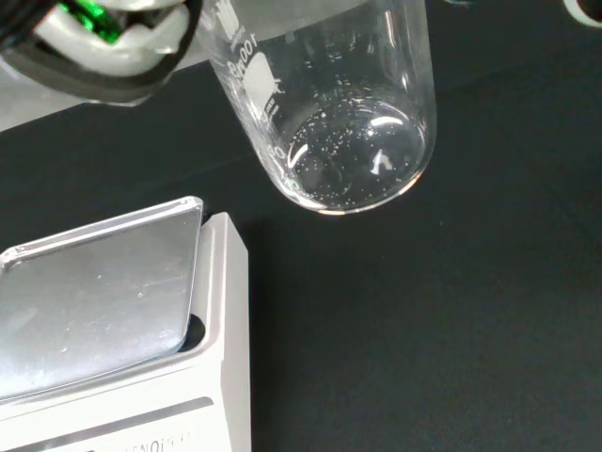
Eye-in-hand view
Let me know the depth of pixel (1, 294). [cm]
~44.6 cm.
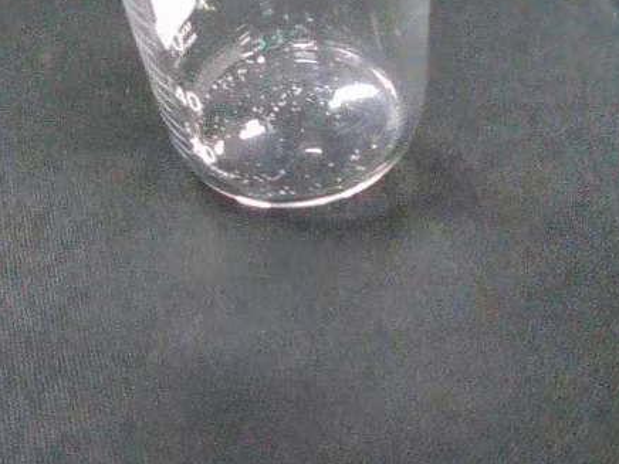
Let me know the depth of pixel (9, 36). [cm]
~20.0 cm.
